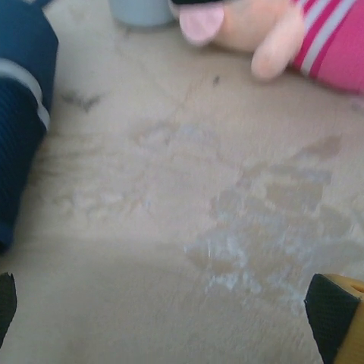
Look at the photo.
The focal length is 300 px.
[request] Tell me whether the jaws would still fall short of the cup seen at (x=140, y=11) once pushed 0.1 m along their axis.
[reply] yes
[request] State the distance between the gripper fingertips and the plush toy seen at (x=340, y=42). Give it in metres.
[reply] 0.166
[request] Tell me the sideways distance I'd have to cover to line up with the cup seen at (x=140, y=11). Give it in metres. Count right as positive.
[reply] -0.018
